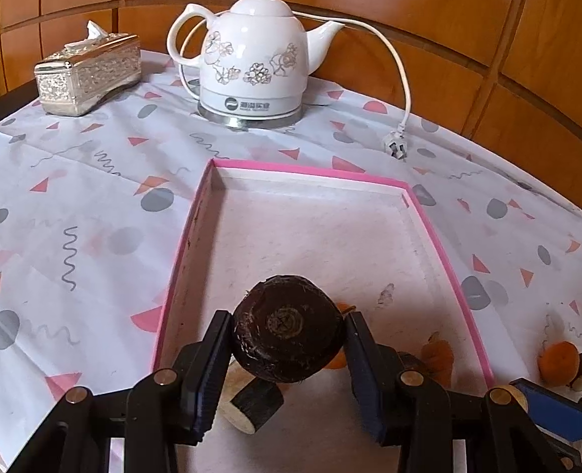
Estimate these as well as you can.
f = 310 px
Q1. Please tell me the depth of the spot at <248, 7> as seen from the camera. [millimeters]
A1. about 297 millimeters

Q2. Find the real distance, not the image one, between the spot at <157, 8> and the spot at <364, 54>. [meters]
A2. about 0.423 meters

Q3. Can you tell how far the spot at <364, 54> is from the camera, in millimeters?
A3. about 422 millimeters

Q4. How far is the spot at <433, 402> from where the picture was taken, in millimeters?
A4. about 65 millimeters

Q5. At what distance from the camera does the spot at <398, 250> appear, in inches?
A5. about 9.8 inches

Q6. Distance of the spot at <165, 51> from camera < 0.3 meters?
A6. no

